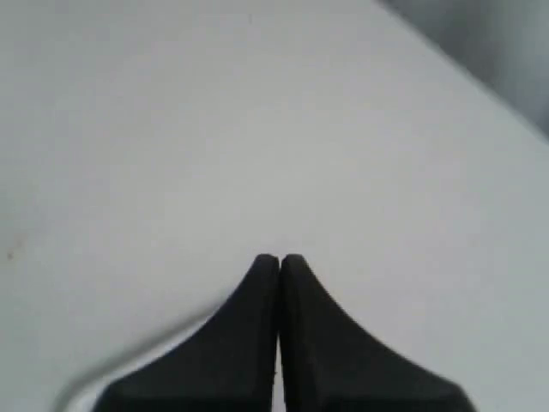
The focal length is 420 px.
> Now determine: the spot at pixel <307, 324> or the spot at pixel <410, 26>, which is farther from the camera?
Between the spot at pixel <307, 324> and the spot at pixel <410, 26>, the object deeper in the scene is the spot at pixel <410, 26>.
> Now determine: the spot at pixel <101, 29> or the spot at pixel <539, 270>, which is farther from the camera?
Between the spot at pixel <101, 29> and the spot at pixel <539, 270>, the object deeper in the scene is the spot at pixel <101, 29>.
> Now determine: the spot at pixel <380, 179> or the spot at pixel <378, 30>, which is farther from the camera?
Between the spot at pixel <380, 179> and the spot at pixel <378, 30>, the object deeper in the scene is the spot at pixel <378, 30>.
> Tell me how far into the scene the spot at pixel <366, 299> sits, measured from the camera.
Measured from the camera, the spot at pixel <366, 299> is 0.36 m away.
